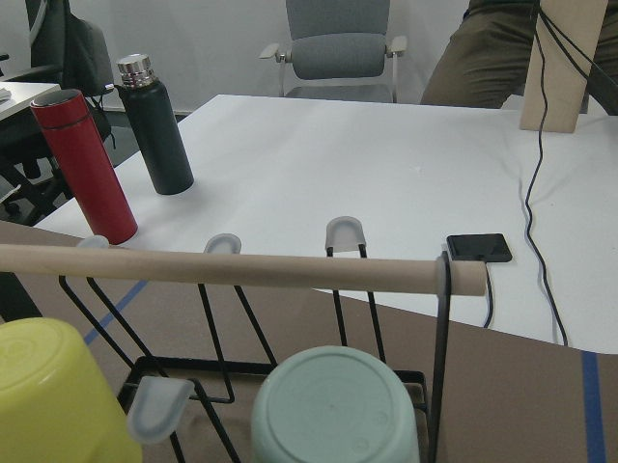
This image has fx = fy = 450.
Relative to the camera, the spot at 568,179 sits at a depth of 71 cm.
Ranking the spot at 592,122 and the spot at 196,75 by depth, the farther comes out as the spot at 196,75.
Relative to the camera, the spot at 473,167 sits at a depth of 76 cm.
